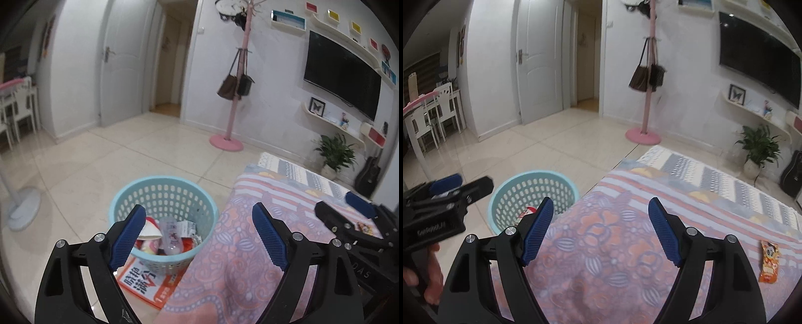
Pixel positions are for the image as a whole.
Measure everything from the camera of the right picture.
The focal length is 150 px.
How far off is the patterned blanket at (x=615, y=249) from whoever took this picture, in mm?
216 mm
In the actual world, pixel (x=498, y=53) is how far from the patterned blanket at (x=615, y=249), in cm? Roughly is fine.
211 cm
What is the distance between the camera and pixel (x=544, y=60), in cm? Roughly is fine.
167 cm
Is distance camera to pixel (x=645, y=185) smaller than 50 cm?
yes
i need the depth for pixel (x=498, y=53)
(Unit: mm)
1152 mm
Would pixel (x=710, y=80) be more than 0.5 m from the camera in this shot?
yes
